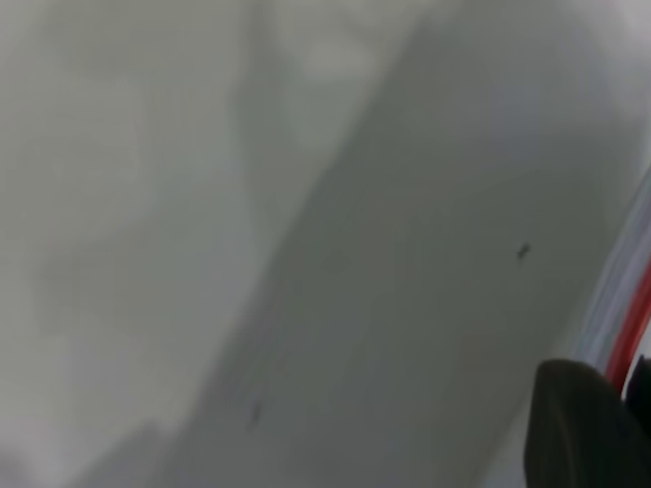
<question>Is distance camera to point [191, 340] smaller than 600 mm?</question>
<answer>yes</answer>
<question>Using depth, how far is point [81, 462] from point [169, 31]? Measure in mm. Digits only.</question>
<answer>146</answer>
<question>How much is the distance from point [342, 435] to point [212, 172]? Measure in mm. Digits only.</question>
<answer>100</answer>
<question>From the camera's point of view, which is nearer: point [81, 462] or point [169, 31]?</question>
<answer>point [81, 462]</answer>
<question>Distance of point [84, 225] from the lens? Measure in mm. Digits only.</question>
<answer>246</answer>
